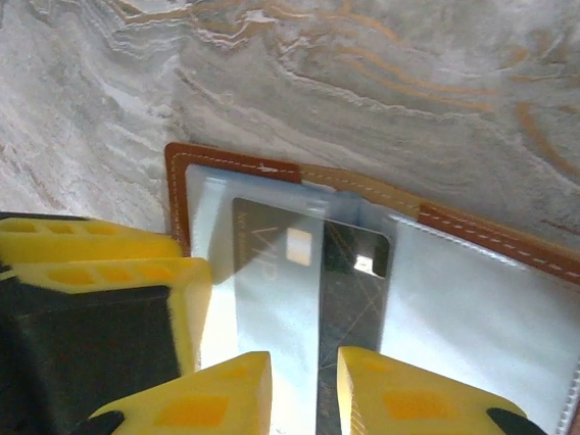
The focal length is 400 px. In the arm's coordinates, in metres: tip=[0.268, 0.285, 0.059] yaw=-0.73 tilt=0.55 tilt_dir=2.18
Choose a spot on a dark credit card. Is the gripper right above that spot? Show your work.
Dark credit card: pixel (354, 308)
Spot straight below the gripper: (360, 304)
Error right in the image ≈ -0.002 m
Error up in the image ≈ -0.002 m
Image right, in the arm's axes = (cos(yaw), sin(yaw)) = (cos(-0.73), sin(-0.73)) = (0.745, -0.667)
Image up, in the arm's axes = (-sin(yaw), cos(yaw)) = (0.667, 0.745)
Move = error right × image right + error up × image up = -0.002 × (0.745, -0.667) + (-0.002) × (0.667, 0.745) = (-0.003, 0.000) m
New position = tip + move = (0.268, 0.285) + (-0.003, 0.000) = (0.265, 0.285) m
Length of the move = √((-0.003)² + 0.000²) = 0.003 m
Lined up (within 0.02 m)? 0.003 < 0.02, so yes
